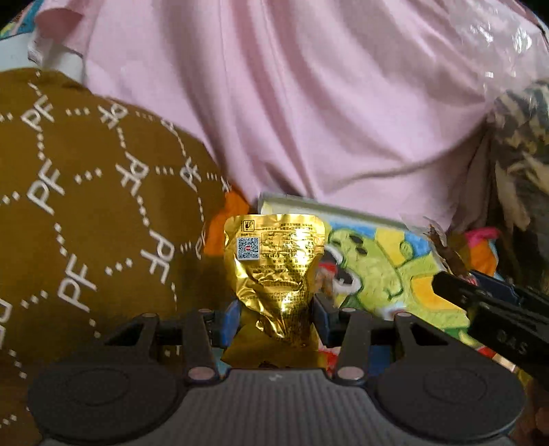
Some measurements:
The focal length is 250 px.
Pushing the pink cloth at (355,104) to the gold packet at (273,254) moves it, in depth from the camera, closer
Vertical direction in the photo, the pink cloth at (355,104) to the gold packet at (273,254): down.
